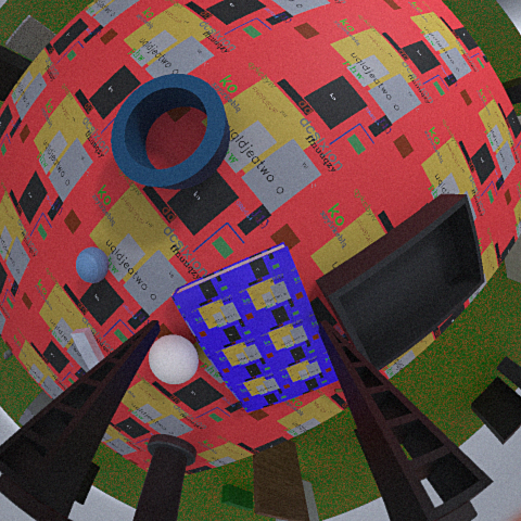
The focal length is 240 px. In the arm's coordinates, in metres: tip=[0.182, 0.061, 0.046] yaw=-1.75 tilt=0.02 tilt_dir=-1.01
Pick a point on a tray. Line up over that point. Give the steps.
Tray: at (407, 280)
Going straight down, the gripper lands at: (242, 277)
Offset right in the image ~ 0.200 m
Offset up in the image ~ -0.017 m
Image right, in the arm's axes = (cos(yaw), sin(yaw)) = (cos(-1.75), sin(-1.75)) = (-0.178, -0.984)
Image up, in the arm's axes = (-sin(yaw), cos(yaw)) = (0.984, -0.178)
Move = offset right * image right + offset up * image up = 0.200 * (-0.178, -0.984) + (-0.017) * (0.984, -0.178) = (-0.052, -0.194) m
Target = tip + move = (0.182, 0.061) + (-0.052, -0.194) = (0.130, -0.133) m
Distance to move = sqrt((-0.052)**2 + (-0.194)**2) = 0.201 m
Lined up to begin with (within 0.02 m)? 0.201 >= 0.02, so no
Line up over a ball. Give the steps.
Ball: at (173, 359)
Going straight down, the gripper lands at: (242, 277)
Offset right in the image ~ -0.072 m
Offset up in the image ~ -0.079 m
Image right, in the arm's axes = (cos(yaw), sin(yaw)) = (cos(-1.75), sin(-1.75)) = (-0.178, -0.984)
Image up, in the arm's axes = (-sin(yaw), cos(yaw)) = (0.984, -0.178)
Move = offset right * image right + offset up * image up = -0.072 * (-0.178, -0.984) + (-0.079) * (0.984, -0.178) = (-0.065, 0.085) m
Target = tip + move = (0.182, 0.061) + (-0.065, 0.085) = (0.117, 0.146) m
Distance to move = sqrt((-0.065)**2 + 0.085**2) = 0.107 m
Lined up to begin with (within 0.02 m)? 0.107 >= 0.02, so no
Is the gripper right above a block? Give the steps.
Block: at (87, 346)
Going straight down, the gripper lands at: (242, 277)
Offset right in the image ~ -0.216 m
Offset up in the image ~ -0.103 m
Image right, in the arm's axes = (cos(yaw), sin(yaw)) = (cos(-1.75), sin(-1.75)) = (-0.178, -0.984)
Image up, in the arm's axes = (-sin(yaw), cos(yaw)) = (0.984, -0.178)
Move = offset right * image right + offset up * image up = -0.216 * (-0.178, -0.984) + (-0.103) * (0.984, -0.178) = (-0.063, 0.231) m
Target = tip + move = (0.182, 0.061) + (-0.063, 0.231) = (0.119, 0.292) m
Distance to move = sqrt((-0.063)**2 + 0.231**2) = 0.239 m
Lined up (within 0.02 m)? 0.239 >= 0.02, so no
